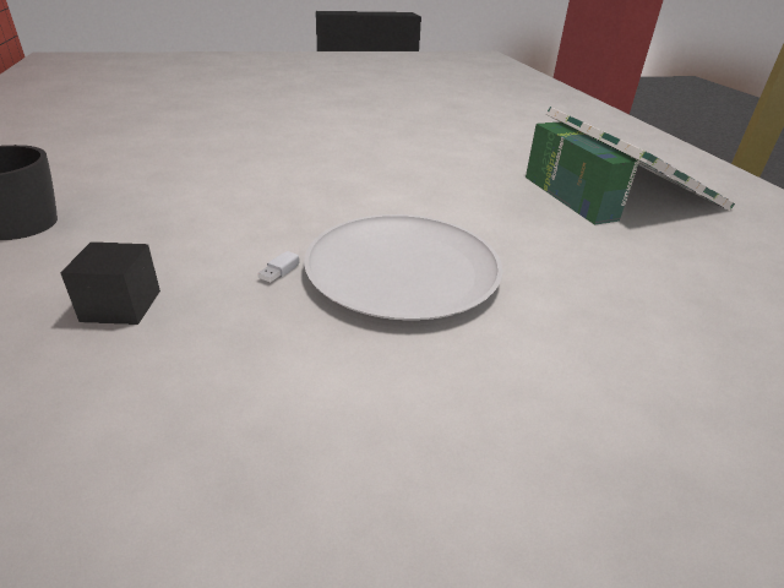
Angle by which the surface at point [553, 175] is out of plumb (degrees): 0 degrees
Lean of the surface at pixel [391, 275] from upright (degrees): 90 degrees
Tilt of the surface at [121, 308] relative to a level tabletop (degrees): 90 degrees
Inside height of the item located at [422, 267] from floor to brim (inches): 0.4 inches
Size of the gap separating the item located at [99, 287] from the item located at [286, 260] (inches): 2.7 inches
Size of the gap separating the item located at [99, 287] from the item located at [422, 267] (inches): 4.1 inches
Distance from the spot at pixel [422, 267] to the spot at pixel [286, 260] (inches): 4.2 inches
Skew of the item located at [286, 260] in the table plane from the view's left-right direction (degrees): 61 degrees
